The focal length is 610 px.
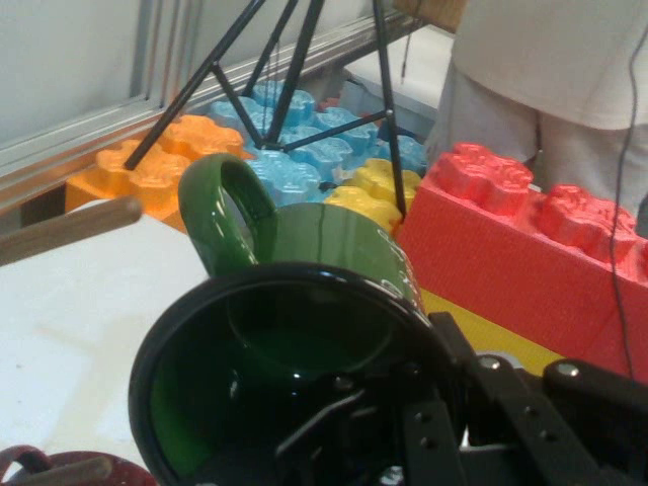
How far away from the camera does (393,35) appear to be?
203.0cm

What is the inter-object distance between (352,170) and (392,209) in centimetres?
17.2

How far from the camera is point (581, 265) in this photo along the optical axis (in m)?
0.804

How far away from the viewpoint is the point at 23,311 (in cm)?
54.3

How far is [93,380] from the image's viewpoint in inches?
19.84

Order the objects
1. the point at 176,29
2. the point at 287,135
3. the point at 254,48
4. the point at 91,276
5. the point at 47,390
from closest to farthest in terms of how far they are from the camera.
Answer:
the point at 47,390 → the point at 91,276 → the point at 176,29 → the point at 287,135 → the point at 254,48

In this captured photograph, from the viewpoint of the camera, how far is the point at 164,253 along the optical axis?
0.655m

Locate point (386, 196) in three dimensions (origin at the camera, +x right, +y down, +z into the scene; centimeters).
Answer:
(10.7, -7.9, 106.7)

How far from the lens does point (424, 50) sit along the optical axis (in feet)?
5.640

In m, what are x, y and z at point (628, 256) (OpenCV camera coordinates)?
(0.408, 0.020, 0.831)

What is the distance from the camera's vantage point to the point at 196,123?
1065 mm

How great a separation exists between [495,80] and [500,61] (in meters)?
0.026

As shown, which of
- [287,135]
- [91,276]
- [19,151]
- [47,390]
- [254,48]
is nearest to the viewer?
[47,390]

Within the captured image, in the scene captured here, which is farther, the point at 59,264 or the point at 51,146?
the point at 51,146

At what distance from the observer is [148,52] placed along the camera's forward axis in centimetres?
103.0

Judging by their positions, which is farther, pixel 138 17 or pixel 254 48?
pixel 254 48

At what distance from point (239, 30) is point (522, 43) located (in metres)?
0.391

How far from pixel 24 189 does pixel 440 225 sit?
56.3 cm

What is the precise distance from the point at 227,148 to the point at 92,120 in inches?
8.38

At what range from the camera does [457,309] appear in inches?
35.57

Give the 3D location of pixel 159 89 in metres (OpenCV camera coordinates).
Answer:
(-0.280, -0.259, 1.044)

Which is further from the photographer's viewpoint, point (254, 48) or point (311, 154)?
point (254, 48)

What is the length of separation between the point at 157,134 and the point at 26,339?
0.421 metres
